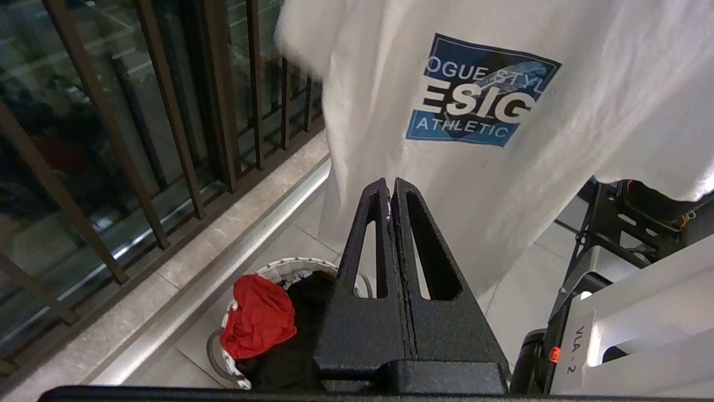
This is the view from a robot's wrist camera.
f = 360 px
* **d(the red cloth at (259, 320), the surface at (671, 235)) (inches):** 32.4
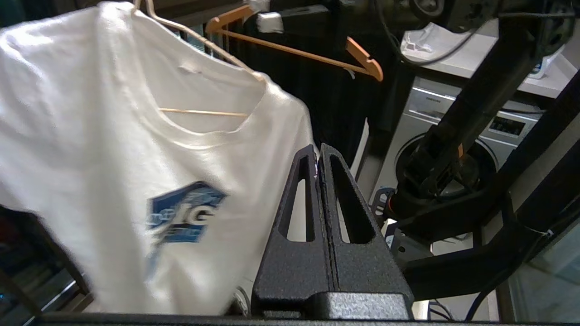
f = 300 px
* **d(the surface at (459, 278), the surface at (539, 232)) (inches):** 3.2
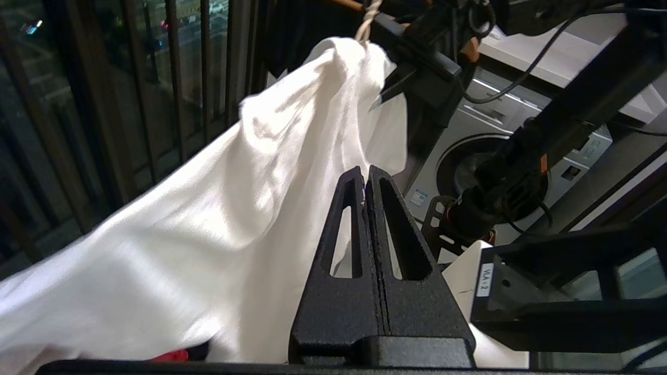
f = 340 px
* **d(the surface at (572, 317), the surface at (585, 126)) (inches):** 13.2
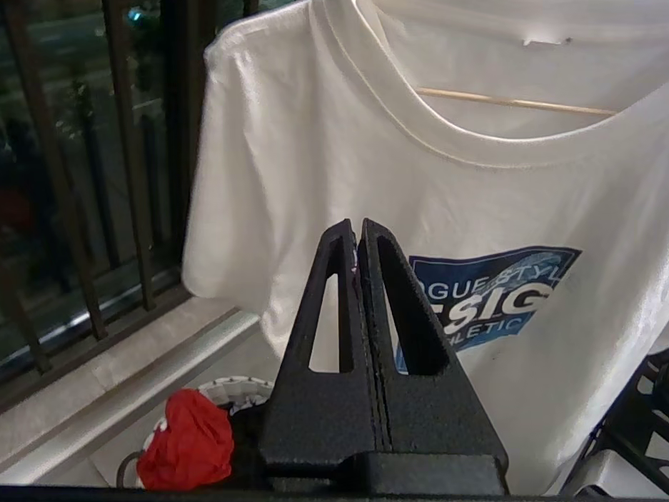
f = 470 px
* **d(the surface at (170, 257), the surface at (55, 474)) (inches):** 22.0
